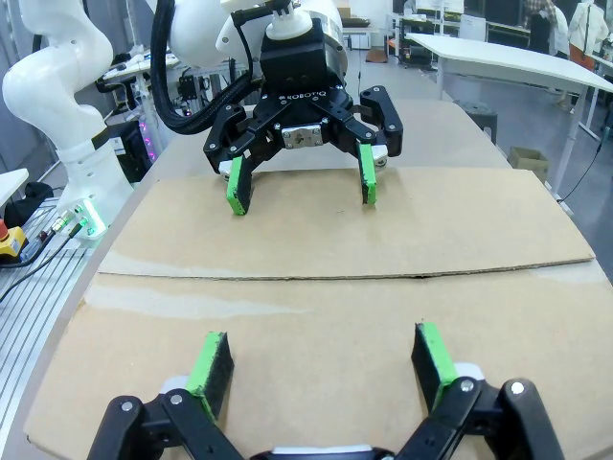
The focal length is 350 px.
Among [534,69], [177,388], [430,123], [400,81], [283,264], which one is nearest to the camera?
[177,388]

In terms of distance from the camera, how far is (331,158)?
1.655 feet

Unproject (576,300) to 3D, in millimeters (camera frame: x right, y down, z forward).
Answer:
(160, 37, 160)

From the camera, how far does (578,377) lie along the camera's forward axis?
118 millimetres

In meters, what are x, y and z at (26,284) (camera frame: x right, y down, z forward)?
(-0.563, 0.093, 0.527)

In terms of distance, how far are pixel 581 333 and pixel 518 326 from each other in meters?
0.04

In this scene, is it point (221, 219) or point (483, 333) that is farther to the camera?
point (221, 219)

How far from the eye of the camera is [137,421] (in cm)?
8.0

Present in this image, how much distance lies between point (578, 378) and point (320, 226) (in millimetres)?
177

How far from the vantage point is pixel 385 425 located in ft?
0.42

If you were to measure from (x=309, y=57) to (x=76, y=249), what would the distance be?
61.5 cm

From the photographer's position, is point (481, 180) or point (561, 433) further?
point (481, 180)

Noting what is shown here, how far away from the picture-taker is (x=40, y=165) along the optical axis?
2.70 meters

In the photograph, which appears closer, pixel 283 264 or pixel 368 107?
pixel 283 264

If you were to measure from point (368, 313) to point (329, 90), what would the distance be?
0.583 ft

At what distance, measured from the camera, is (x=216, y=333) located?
0.422ft

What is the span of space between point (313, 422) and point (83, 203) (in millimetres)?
623

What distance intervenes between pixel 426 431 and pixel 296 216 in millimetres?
177

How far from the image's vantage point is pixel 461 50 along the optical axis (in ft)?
4.03

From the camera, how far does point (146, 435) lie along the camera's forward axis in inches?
3.25

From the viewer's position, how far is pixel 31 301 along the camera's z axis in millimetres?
495

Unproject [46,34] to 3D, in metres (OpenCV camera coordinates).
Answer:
(-0.447, -0.349, 0.393)

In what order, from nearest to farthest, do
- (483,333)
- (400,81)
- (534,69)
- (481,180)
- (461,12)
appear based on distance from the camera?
1. (483,333)
2. (481,180)
3. (534,69)
4. (400,81)
5. (461,12)
